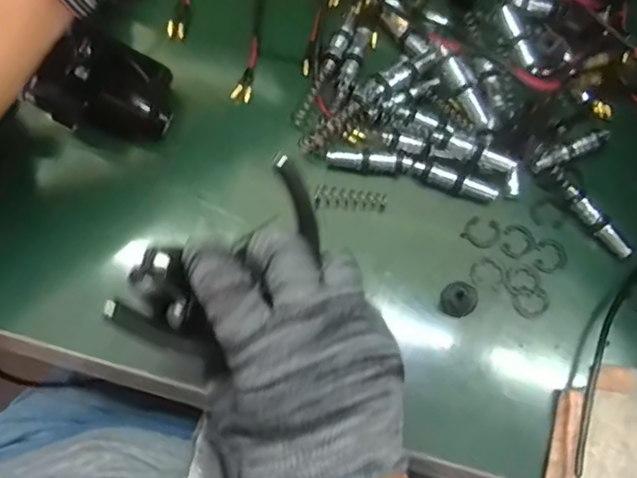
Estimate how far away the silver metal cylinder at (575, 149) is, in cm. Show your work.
Opposite edges: (530, 166), (610, 134)
Actual size ≈ 5.1 cm
Apparent size = √((610 - 530)² + (166 - 134)²) = 86 px
Focal length ≈ 570 px
Depth = focal length × actual size / apparent size = 570 × 5.1 / 86 = 33.8 cm
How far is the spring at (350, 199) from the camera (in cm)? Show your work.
Opposite edges: (314, 195), (387, 200)
Actual size ≈ 4.3 cm
Apparent size = √((387 - 314)² + (200 - 195)²) = 73 px
Depth = focal length × actual size / apparent size = 570 × 4.3 / 73 = 33.6 cm
